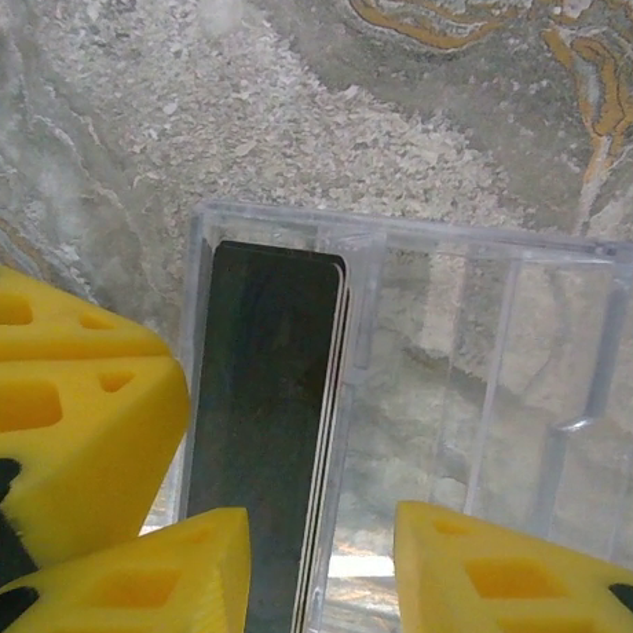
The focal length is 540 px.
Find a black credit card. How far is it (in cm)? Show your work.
Position in the image: (262, 435)
Edge pixels: (192, 443), (326, 459)
Apparent size = √((326 − 192)² + (459 − 443)²) = 135 px
Actual size ≈ 2.7 cm
Distance = focal length × actual size ÷ apparent size = 540 × 2.7 ÷ 135 = 10.8 cm
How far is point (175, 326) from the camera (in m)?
0.145
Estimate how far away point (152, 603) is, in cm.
7.2
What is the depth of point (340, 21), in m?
0.128
